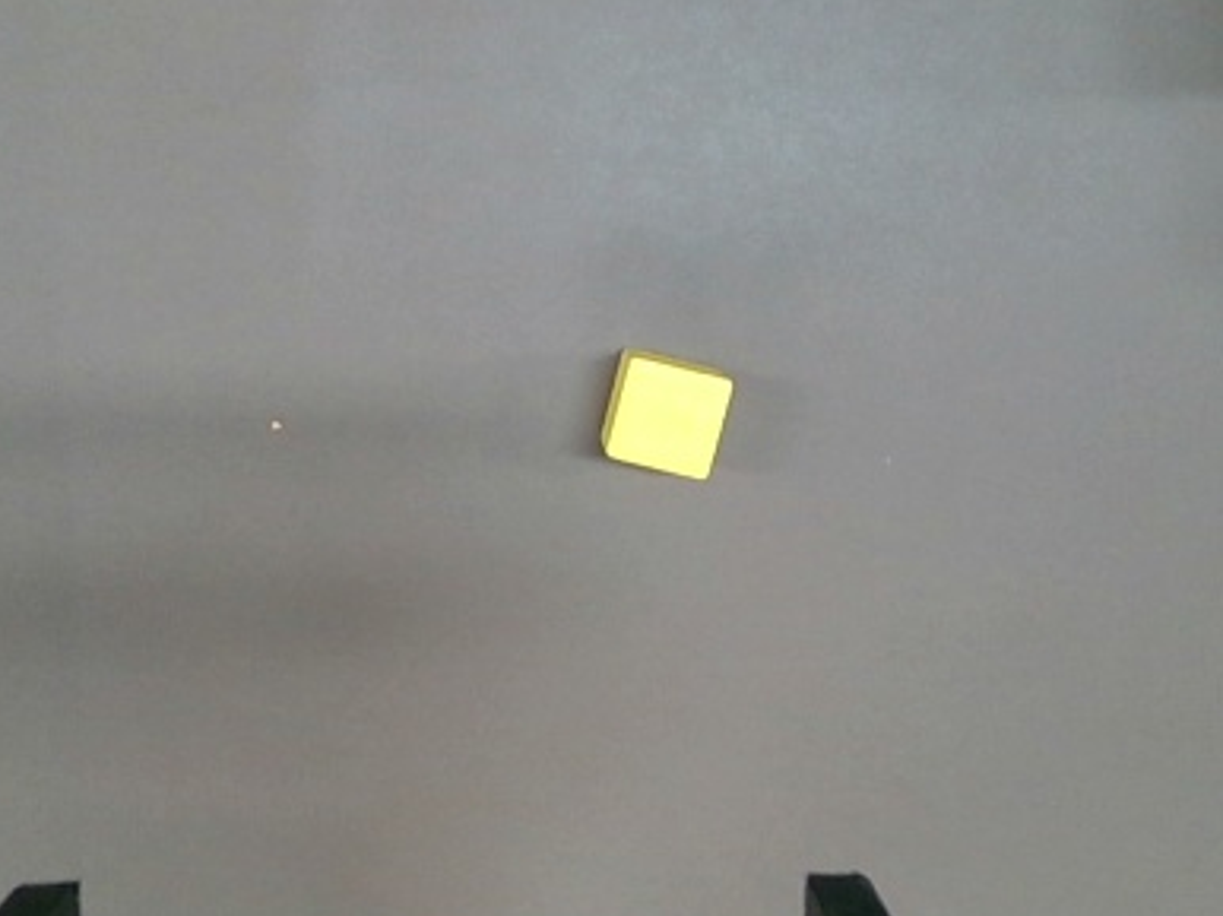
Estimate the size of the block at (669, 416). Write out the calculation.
Physical size ≈ 5.8 cm
Edge pixels: (605, 400), (725, 430)
Size in pixels = sqrt((725 - 605)^2 + (430 - 400)^2) = 124 px
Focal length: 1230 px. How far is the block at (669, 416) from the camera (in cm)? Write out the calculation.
Depth = focal length * physical size / size in pixels = 1230 * 5.8 / 124 = 57.5 cm
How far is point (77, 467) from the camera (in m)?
0.632
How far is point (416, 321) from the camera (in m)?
0.619
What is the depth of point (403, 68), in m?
0.598
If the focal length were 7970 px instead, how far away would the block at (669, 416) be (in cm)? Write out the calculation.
Depth = focal length * physical size / size in pixels = 7970 * 5.8 / 124 = 372.8 cm
